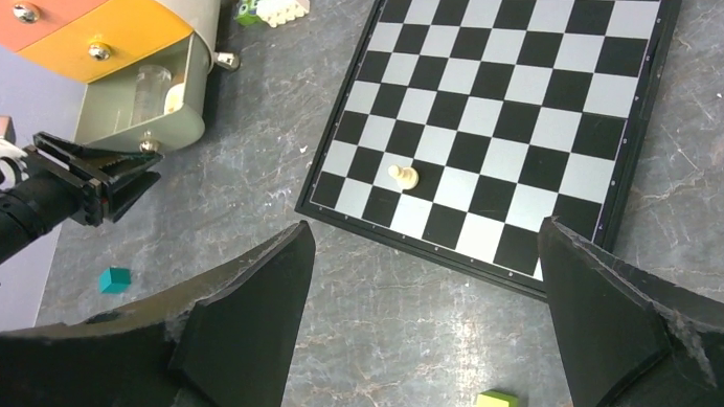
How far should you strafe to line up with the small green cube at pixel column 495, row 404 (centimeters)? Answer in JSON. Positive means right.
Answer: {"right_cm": 5.1}
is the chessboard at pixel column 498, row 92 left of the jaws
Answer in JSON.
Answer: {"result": false}
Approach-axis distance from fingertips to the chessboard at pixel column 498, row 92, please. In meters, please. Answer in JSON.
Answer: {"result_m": 0.244}
